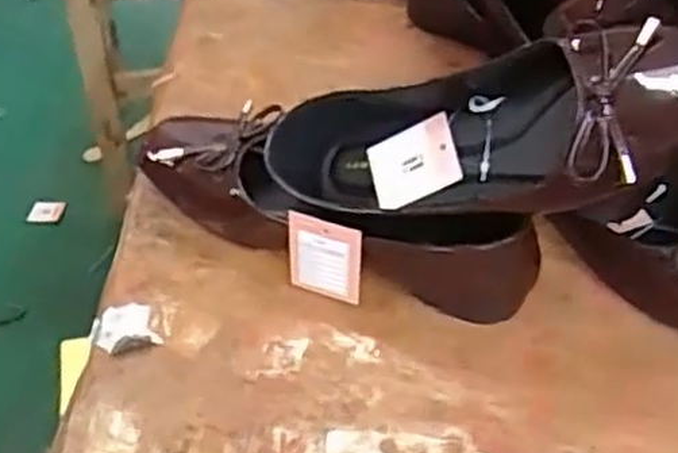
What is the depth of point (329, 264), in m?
0.45
